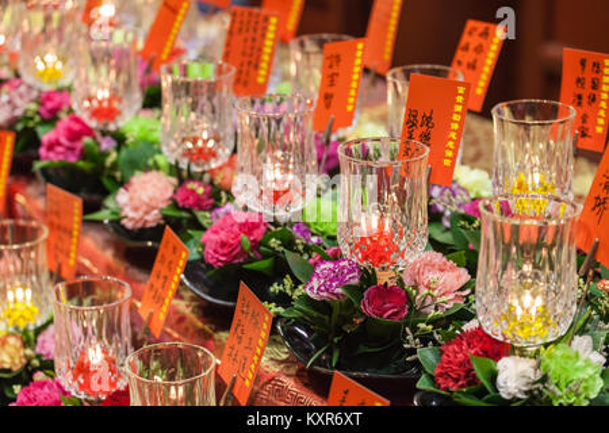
Query: Measure longest side of the glass candle cup @ (527, 268).
A) 12.1 in B) 8.2 in C) 5.5 in D) 3.7 in
Result: D) 3.7 in
Query: Tell me the distance between the camera and the pink carnation @ (436, 282).
A) 37.7 in B) 69.7 in C) 129.0 in
Result: A) 37.7 in
Query: How much jaw opening does the glass candle cup @ (527, 268) require?
A) 2.4 in B) 15.5 in C) 4.5 in D) 8.3 in
Result: A) 2.4 in
Query: Looking at the picture, what's the actual width of the pink carnation @ (436, 282)?
A) 2.6 in B) 5.7 in C) 1.8 in D) 3.8 in
Result: C) 1.8 in
Query: Find the distance between the orange tag with red text @ (245, 343) and the camera.
A) 20.7 in B) 127.6 in C) 37.9 in D) 69.6 in
Result: C) 37.9 in
Query: How far is the glass candle cup @ (527, 268) located from the orange tag with red text @ (245, 343)?
A) 16.7 in B) 8.3 in
Result: B) 8.3 in
